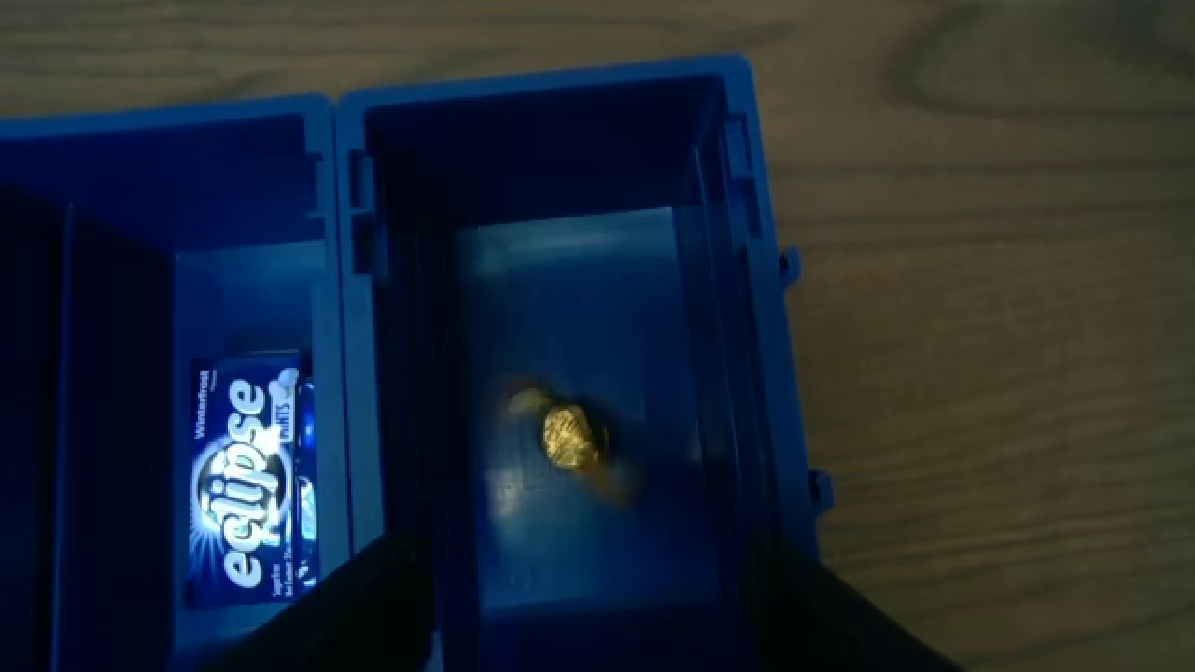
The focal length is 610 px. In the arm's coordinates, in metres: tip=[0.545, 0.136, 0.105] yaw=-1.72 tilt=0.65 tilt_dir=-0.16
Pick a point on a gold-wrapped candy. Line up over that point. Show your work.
Gold-wrapped candy: at (572, 435)
Where the gripper would land: (595, 481)
Offset right in the picture ≈ -0.007 m
Offset up in the picture ≈ 0.015 m
Picture right, in the arm's axes = (cos(yaw), sin(yaw)) = (cos(-1.72), sin(-1.72)) = (-0.149, -0.989)
Picture up, in the arm's axes = (-sin(yaw), cos(yaw)) = (0.989, -0.149)
Move = offset right × picture right + offset up × picture up = -0.007 × (-0.149, -0.989) + 0.015 × (0.989, -0.149) = (0.016, 0.005) m
New position = tip + move = (0.545, 0.136) + (0.016, 0.005) = (0.561, 0.141) m
Length of the move = √(0.016² + 0.005²) = 0.017 m
Already lined up (within 0.02 m)? 0.017 < 0.02, so yes
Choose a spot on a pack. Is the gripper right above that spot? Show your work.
Pack: at (245, 480)
Where the gripper would land: (595, 481)
Offset right in the picture ≈ -0.105 m
Offset up in the picture ≈ -0.001 m
Picture right, in the arm's axes = (cos(yaw), sin(yaw)) = (cos(-1.72), sin(-1.72)) = (-0.149, -0.989)
Picture up, in the arm's axes = (-sin(yaw), cos(yaw)) = (0.989, -0.149)
Move = offset right × picture right + offset up × picture up = -0.105 × (-0.149, -0.989) + (-0.001) × (0.989, -0.149) = (0.015, 0.104) m
New position = tip + move = (0.545, 0.136) + (0.015, 0.104) = (0.560, 0.240) m
Length of the move = √(0.015² + 0.104²) = 0.105 m
Lined up (within 0.02 m)? 0.105 ≥ 0.02, so no
